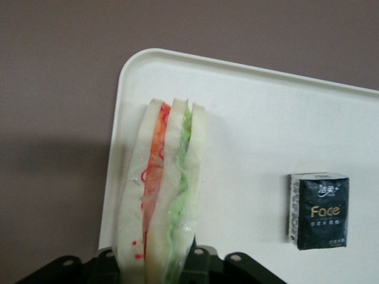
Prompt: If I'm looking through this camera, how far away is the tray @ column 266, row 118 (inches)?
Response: 9.4

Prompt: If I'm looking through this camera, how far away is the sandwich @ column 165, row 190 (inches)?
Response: 5.0

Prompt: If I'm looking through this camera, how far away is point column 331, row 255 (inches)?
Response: 10.2

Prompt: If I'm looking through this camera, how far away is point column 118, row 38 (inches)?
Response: 8.6

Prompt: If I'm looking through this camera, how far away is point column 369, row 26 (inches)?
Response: 9.8

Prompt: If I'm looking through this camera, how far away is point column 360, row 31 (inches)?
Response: 9.8

